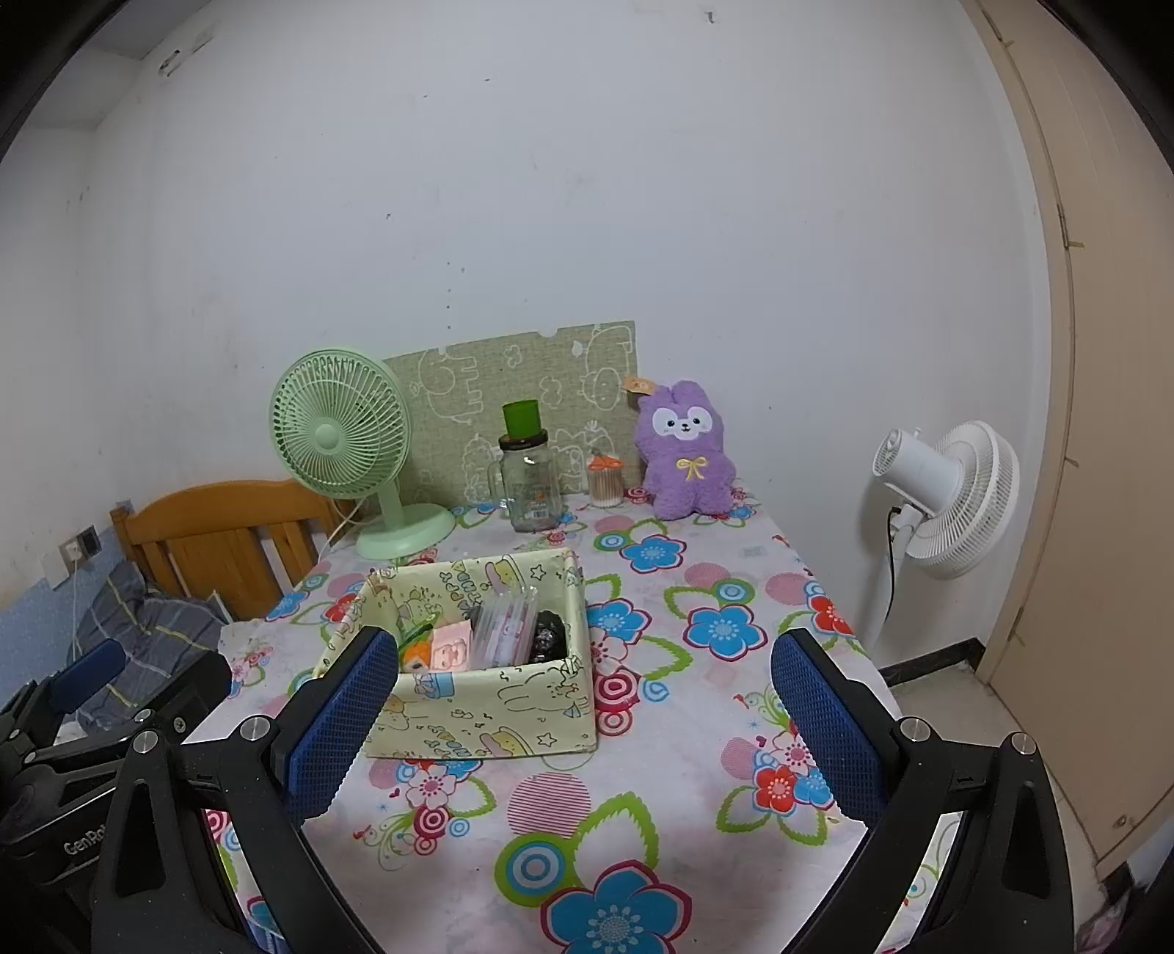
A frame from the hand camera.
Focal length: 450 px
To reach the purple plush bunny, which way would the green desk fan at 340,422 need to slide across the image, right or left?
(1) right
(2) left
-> (1) right
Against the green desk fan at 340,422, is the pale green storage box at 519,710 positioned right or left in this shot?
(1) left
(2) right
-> (2) right
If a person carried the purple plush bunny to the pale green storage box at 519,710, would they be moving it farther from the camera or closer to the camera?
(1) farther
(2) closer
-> (2) closer
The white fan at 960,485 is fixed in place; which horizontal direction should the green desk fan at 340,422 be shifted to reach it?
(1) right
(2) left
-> (1) right
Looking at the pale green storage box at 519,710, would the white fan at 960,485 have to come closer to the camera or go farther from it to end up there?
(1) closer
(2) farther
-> (1) closer
